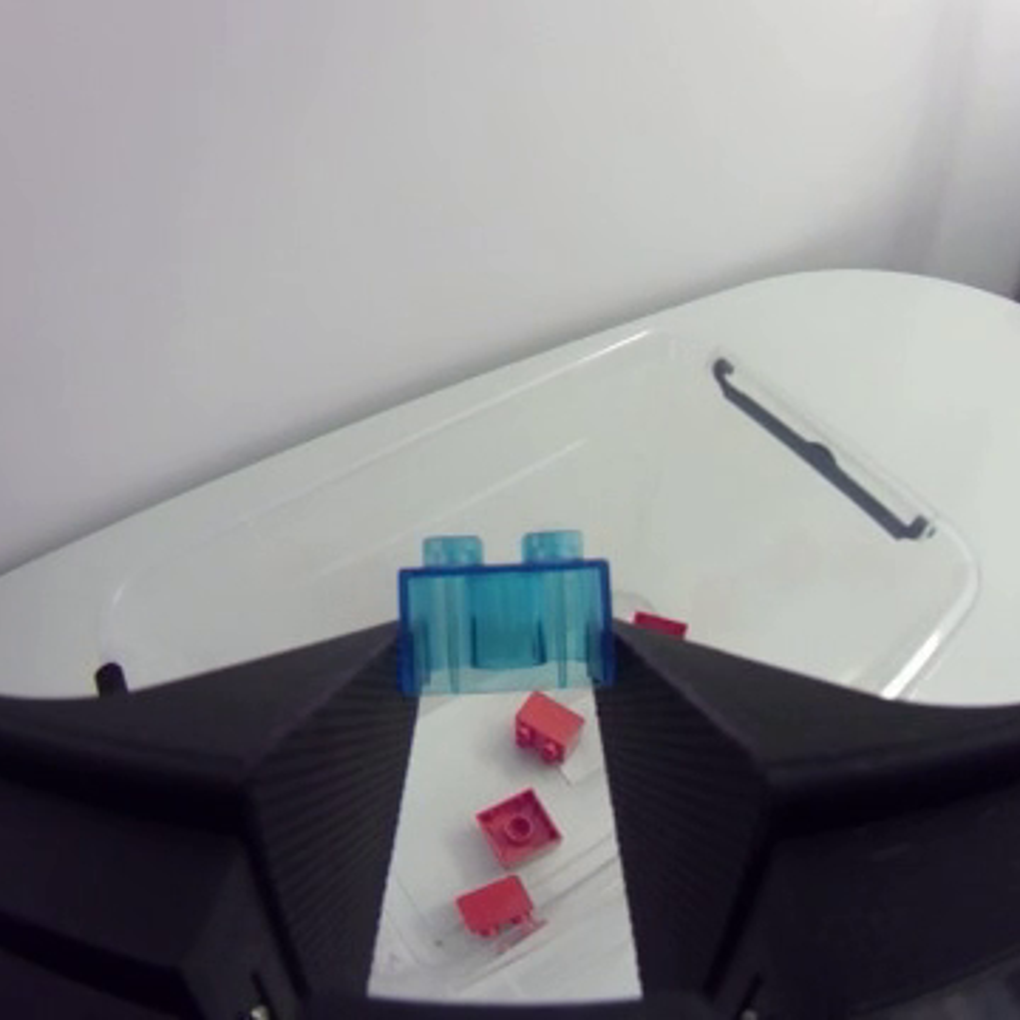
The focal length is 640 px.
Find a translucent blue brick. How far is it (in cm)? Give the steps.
Pixel: (505, 624)
Opposite edges: (400, 617), (607, 607)
Span in pixels = √((607 - 400)² + (617 - 607)²) = 207 px
True span ≈ 3.2 cm
Depth = focal length × true span / span in pixels = 640 × 3.2 / 207 = 9.9 cm
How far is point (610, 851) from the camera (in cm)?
28.3
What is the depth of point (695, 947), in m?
0.051
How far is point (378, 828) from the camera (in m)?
0.077
